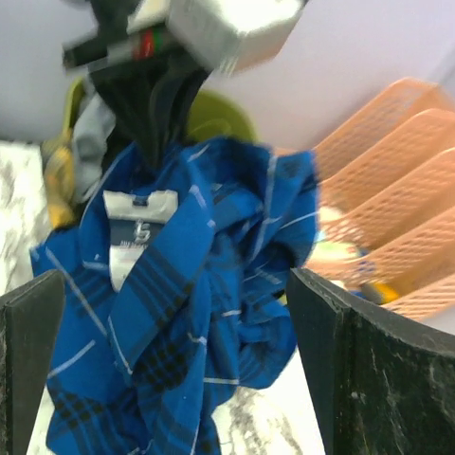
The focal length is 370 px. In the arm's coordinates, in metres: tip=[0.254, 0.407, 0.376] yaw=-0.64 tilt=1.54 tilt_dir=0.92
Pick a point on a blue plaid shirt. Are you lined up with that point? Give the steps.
Blue plaid shirt: at (150, 354)
Where the gripper would land if it went straight down: (108, 389)
Offset right in the image ≈ 0.017 m
Offset up in the image ≈ 0.007 m
Image right, in the arm's axes = (cos(yaw), sin(yaw)) = (cos(-0.64), sin(-0.64)) = (0.802, -0.597)
Image up, in the arm's axes = (-sin(yaw), cos(yaw)) = (0.597, 0.802)
Move = offset right * image right + offset up * image up = 0.017 * (0.802, -0.597) + 0.007 * (0.597, 0.802) = (0.018, -0.005) m
Target = tip + move = (0.254, 0.407) + (0.018, -0.005) = (0.272, 0.402) m
Distance to move = sqrt(0.018^2 + (-0.005)^2) = 0.019 m
Lined up (within 0.02 m)? 0.019 < 0.02, so yes
